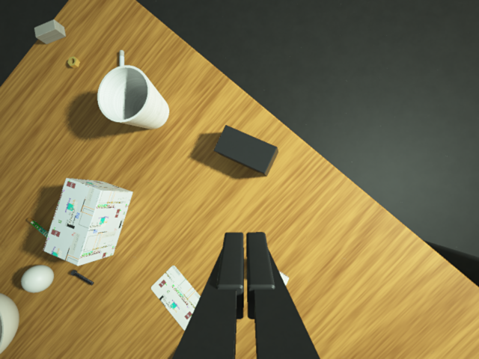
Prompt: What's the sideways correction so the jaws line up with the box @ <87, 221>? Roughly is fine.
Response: 22 cm to the left

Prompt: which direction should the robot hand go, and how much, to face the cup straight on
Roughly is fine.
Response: 18 cm to the left and 7 cm up

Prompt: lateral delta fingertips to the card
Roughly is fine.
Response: 10 cm to the left

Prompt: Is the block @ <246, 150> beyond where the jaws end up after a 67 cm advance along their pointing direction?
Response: No

